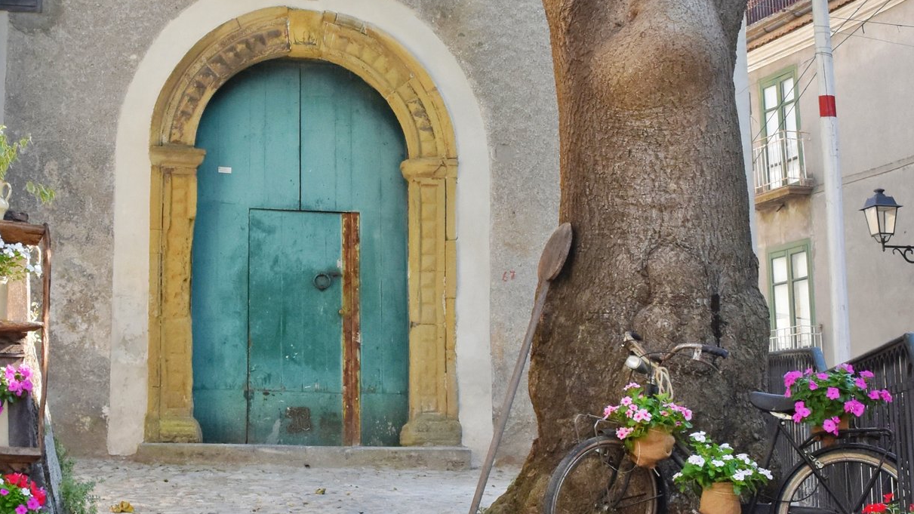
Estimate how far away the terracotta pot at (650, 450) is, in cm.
607.8
